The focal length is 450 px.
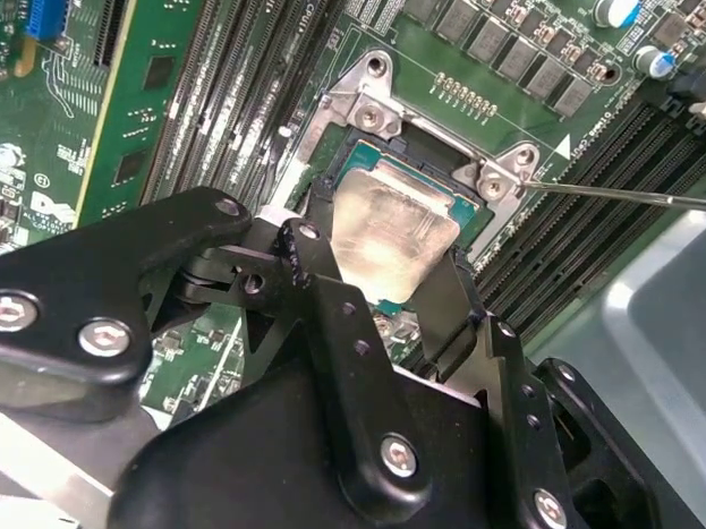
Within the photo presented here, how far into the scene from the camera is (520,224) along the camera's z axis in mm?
160

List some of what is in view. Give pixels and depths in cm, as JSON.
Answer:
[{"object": "thin locking lever", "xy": [628, 197], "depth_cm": 10.8}]

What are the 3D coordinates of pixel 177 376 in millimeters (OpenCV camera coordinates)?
(-81, 52, 207)

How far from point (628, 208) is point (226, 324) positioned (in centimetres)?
15.9

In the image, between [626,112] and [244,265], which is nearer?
[244,265]

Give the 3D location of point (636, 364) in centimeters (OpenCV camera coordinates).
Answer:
(9.7, 3.4, 15.3)

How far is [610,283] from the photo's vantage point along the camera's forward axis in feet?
0.564

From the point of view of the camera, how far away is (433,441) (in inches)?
3.03

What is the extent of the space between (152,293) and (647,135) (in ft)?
0.485

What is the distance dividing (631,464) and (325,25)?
0.130 metres

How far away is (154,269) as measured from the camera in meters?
0.079

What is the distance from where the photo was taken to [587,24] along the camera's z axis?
12.4 centimetres

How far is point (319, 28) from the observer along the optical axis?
0.125 metres

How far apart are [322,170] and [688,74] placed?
0.107 metres

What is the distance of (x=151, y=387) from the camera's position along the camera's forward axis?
212 mm

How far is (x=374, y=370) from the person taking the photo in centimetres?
7.5

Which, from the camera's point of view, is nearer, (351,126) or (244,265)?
(244,265)

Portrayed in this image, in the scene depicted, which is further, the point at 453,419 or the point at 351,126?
the point at 351,126
